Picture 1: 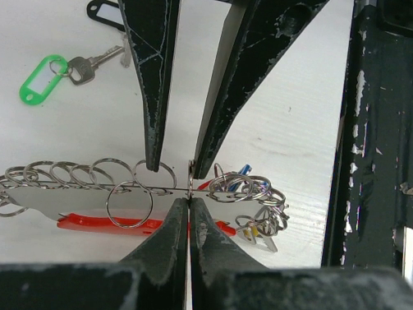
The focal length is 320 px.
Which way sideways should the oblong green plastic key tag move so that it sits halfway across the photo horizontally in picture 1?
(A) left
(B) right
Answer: B
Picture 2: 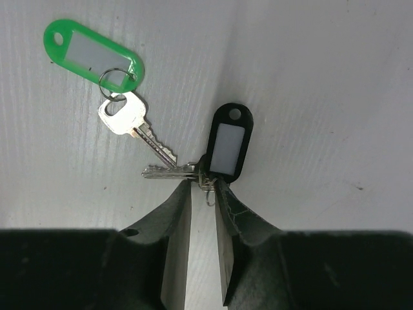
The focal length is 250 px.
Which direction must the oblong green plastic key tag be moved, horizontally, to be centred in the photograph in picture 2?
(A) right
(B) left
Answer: A
